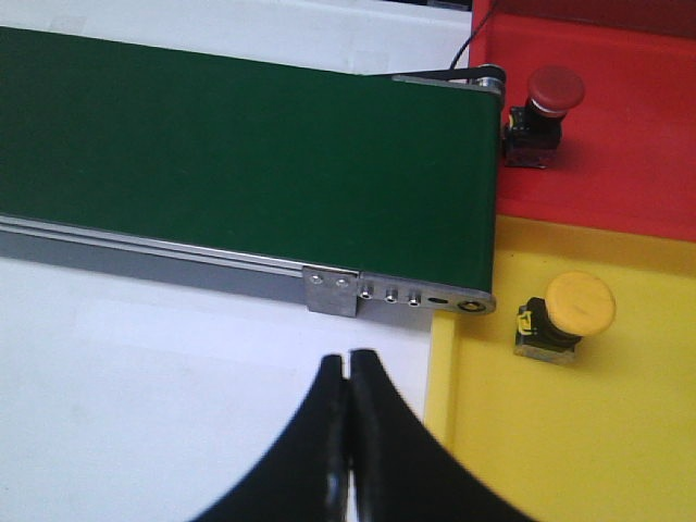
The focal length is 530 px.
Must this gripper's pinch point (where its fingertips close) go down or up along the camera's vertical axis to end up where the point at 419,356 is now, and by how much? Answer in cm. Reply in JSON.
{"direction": "down", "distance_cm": 4.1}

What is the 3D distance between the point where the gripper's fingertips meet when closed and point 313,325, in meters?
0.254

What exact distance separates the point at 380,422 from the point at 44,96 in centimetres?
37.2

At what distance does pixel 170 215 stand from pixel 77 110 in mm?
107

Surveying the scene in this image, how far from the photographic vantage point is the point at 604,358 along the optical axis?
35.9cm

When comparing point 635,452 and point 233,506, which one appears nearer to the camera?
point 233,506

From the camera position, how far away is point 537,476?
1.064 feet

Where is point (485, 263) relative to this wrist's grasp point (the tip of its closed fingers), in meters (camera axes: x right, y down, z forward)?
(0.080, -0.023, 0.198)

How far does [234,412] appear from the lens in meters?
0.341

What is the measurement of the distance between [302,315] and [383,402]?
285 mm

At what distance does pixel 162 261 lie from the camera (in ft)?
1.273

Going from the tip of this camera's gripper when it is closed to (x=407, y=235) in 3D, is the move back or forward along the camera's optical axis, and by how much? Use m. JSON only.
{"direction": "forward", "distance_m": 0.205}

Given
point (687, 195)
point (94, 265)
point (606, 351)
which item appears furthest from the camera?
point (687, 195)

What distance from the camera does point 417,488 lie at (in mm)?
66

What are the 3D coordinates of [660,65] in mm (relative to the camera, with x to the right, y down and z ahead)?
(279, -161, 477)

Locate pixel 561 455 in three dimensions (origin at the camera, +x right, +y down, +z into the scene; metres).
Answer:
(0.133, 0.126, 0.330)

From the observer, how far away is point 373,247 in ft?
1.042

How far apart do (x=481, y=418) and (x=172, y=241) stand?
0.220 meters

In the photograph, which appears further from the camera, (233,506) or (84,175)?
(84,175)

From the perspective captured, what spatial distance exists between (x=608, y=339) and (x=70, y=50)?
423mm

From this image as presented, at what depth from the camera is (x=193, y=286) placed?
1.247ft

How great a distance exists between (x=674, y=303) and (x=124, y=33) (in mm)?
503

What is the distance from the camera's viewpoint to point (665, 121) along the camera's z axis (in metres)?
0.448

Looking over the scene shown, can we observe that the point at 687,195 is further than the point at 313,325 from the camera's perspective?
Yes

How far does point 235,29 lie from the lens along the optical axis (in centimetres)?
49.5

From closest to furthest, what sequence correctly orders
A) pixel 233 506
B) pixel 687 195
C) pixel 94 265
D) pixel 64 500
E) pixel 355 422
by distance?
pixel 233 506 → pixel 355 422 → pixel 64 500 → pixel 94 265 → pixel 687 195

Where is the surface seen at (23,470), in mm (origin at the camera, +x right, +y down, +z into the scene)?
(-194, 134, 325)
